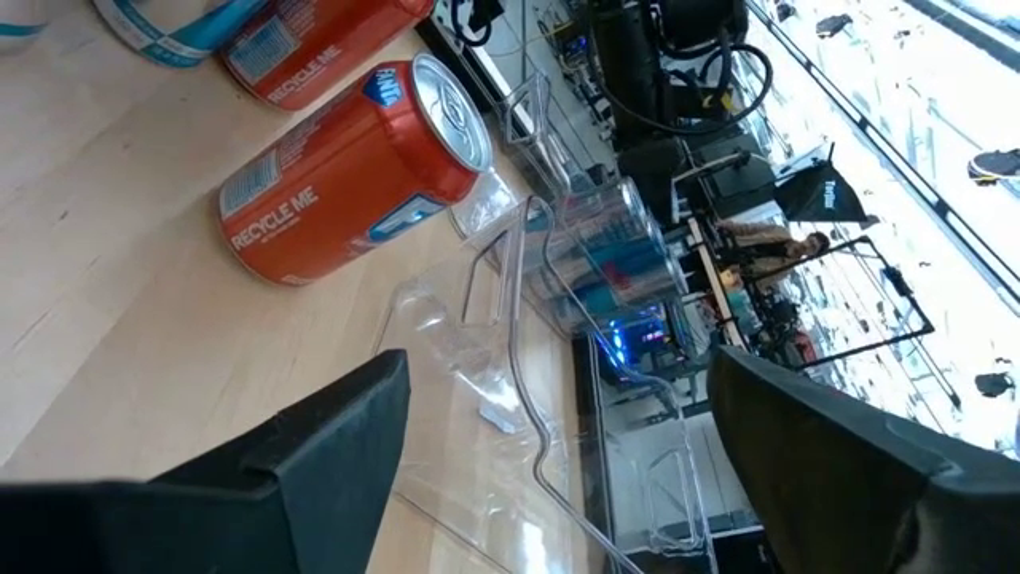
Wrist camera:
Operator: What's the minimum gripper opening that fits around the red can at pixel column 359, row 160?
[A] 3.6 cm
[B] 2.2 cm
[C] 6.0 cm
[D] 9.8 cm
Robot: [C]
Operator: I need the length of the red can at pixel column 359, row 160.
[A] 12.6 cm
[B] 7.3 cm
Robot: [A]
